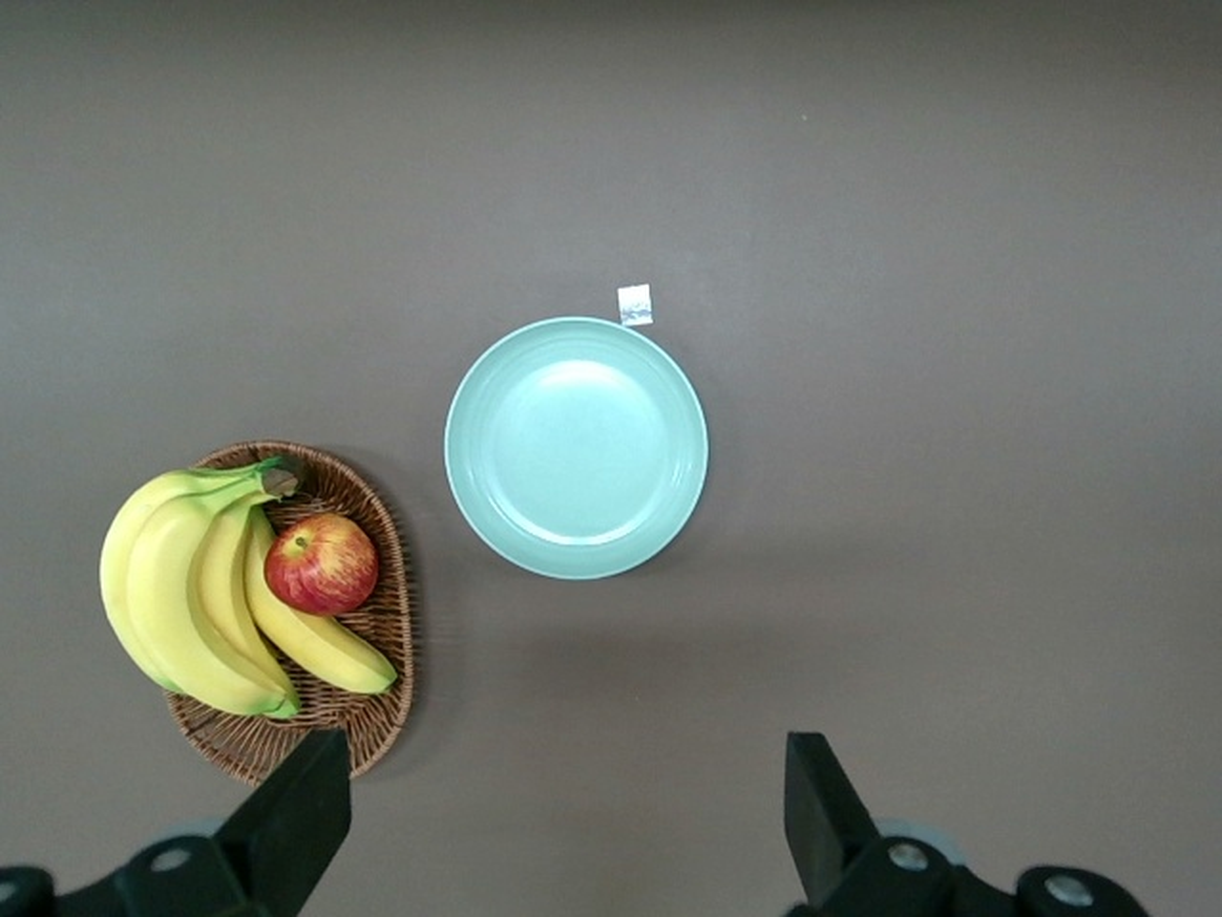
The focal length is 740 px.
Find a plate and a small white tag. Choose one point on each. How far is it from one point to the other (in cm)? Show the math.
Plate: pixel (575, 425), depth ~ 57.2 cm
Small white tag: pixel (634, 297), depth ~ 56.4 cm
Offset across the image ~ 10.7 cm
Depth offset = 57.2 - 56.4 = 0.8 cm
Total distance = sqrt(offset across the image**2 + depth offset**2) = sqrt(10.7**2 + 0.8**2) = 10.7 cm
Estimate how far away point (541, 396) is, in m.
0.571
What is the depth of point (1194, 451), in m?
0.552
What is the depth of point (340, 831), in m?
0.144
